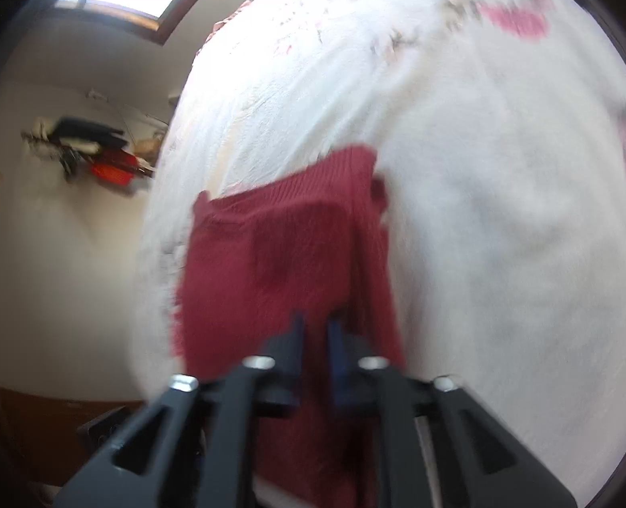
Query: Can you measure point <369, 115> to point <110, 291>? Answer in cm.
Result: about 254.5 cm
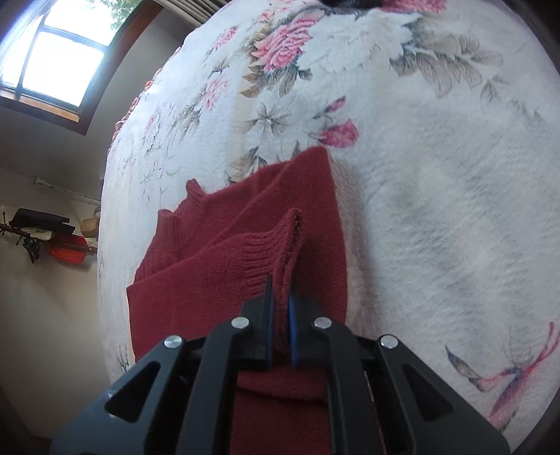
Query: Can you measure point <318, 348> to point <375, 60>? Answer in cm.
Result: about 22.8 cm
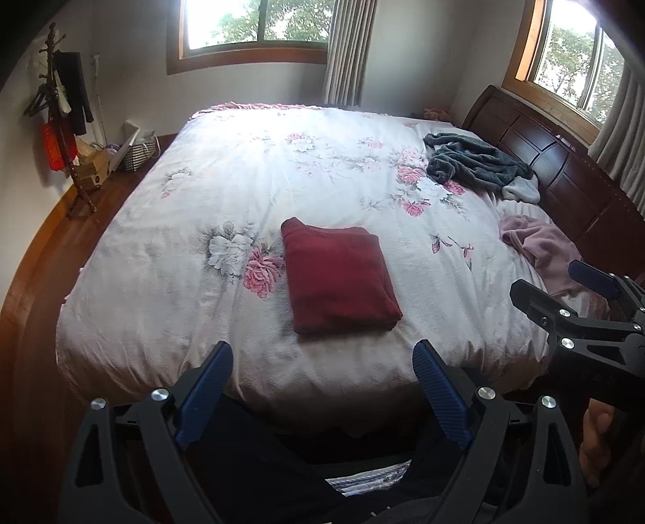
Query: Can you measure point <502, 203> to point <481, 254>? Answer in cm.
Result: about 44.4 cm
